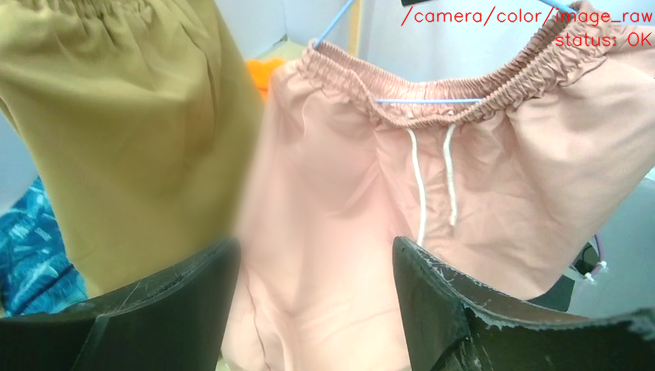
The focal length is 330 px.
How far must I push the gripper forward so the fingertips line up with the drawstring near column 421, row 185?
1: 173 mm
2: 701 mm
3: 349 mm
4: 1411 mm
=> 1
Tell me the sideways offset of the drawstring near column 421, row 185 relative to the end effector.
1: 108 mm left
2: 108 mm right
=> 2
